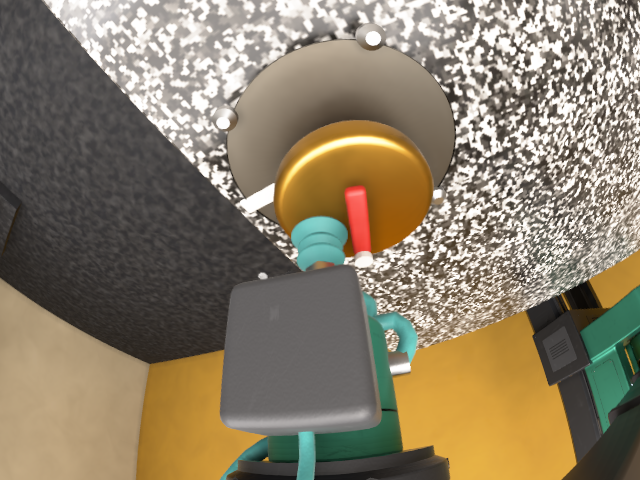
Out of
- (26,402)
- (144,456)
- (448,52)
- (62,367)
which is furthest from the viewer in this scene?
(144,456)

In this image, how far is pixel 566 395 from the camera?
53.3cm

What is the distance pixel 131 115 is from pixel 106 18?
3.515 ft

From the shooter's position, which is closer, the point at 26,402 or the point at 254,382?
the point at 254,382

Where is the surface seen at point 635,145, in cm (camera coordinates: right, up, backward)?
(27.8, 8.3, -14.3)

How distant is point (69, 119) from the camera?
835mm

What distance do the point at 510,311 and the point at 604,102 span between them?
0.30 metres

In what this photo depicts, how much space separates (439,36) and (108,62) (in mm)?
165

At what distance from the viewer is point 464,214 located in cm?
20.1

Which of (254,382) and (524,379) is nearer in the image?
(254,382)

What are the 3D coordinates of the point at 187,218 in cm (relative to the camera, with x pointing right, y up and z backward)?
(-62.8, 10.2, -130.5)

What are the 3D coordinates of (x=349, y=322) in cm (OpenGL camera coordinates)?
(0.6, -1.6, -5.7)

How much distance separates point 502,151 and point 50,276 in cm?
266.9

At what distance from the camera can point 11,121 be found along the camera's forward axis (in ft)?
2.44

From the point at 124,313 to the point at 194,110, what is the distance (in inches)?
98.98

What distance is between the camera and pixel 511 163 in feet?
0.55

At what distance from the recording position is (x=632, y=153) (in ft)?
0.49

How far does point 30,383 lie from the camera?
1.56m

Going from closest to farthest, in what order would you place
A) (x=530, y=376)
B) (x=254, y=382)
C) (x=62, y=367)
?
(x=254, y=382), (x=530, y=376), (x=62, y=367)

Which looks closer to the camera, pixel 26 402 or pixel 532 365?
pixel 532 365

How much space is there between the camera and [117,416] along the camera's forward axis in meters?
2.27

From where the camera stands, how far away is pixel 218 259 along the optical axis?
1.54m
